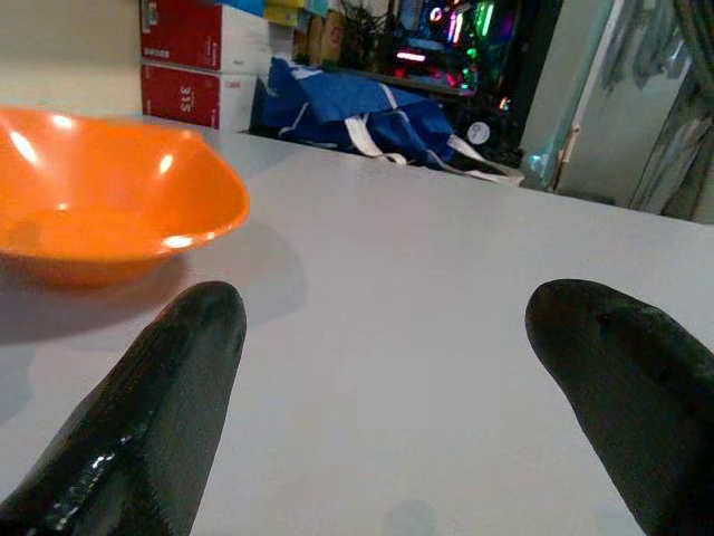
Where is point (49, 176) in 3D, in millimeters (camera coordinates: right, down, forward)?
(-210, -60, 306)

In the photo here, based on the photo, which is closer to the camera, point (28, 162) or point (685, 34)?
point (28, 162)

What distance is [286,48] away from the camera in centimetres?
95.0

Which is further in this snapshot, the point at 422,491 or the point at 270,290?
the point at 270,290

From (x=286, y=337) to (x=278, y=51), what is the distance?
825mm

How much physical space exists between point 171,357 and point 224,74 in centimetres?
80.2

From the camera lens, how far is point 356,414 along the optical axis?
20.9 cm

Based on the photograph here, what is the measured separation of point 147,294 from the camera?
0.900ft

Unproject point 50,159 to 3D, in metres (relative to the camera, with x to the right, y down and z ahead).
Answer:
(-0.210, -0.073, 0.307)

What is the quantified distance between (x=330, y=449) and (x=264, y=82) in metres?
0.852

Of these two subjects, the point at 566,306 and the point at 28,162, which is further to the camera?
the point at 28,162

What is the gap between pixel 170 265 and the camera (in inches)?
12.22

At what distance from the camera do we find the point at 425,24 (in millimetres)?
1125

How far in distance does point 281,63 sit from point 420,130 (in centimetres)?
29.2

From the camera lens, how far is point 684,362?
6.5 centimetres

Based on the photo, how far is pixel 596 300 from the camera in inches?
3.20

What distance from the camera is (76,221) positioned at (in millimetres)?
305
